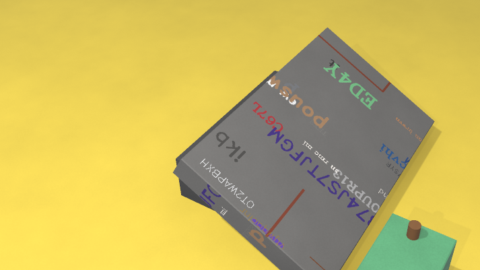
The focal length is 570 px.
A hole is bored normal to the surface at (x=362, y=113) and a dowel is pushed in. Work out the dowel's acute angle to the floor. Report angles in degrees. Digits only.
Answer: 60
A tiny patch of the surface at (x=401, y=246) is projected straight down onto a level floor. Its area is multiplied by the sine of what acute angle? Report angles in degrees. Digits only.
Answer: 90
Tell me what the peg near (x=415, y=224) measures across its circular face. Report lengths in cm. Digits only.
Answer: 0.6
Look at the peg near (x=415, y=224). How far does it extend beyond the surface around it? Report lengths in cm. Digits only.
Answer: 0.7
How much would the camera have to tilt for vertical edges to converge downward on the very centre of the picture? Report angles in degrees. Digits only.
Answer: 51
